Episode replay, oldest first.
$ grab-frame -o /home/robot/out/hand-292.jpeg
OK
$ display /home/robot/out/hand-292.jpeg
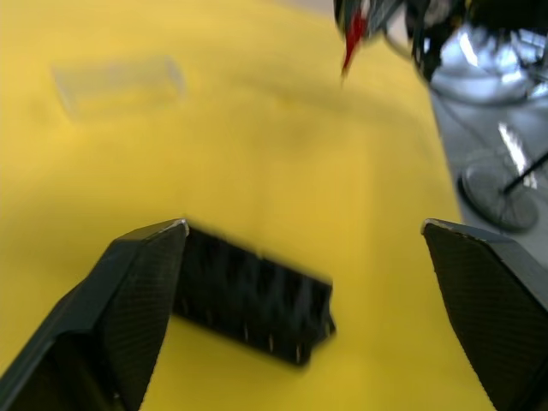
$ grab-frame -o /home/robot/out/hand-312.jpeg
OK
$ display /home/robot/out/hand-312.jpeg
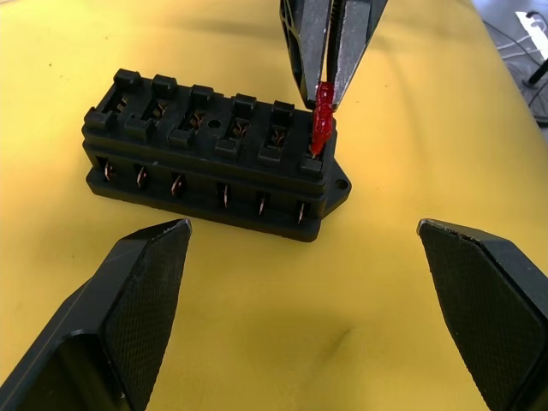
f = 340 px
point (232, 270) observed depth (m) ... 0.123
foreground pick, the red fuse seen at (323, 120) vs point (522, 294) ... point (522, 294)
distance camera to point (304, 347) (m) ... 0.111
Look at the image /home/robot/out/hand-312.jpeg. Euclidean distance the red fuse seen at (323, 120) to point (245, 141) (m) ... 0.030
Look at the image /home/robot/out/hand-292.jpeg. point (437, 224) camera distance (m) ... 0.094
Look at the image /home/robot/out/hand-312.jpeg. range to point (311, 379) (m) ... 0.105
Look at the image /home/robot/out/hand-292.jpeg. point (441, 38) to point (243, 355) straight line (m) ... 0.317
